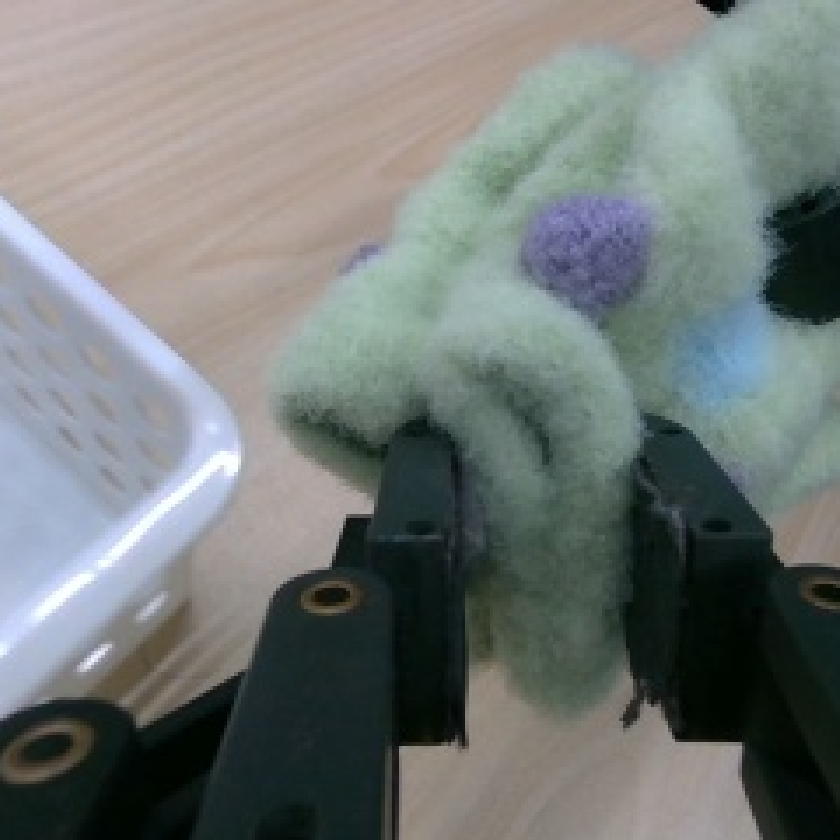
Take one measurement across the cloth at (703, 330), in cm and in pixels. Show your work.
True size: about 8.7 cm
Opposite edges: (498, 105), (838, 477)
Apparent size = sqrt((838 - 498)^2 + (477 - 105)^2) = 504 px
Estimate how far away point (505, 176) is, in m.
0.109
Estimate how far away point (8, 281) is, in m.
0.146
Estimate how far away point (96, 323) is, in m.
0.133
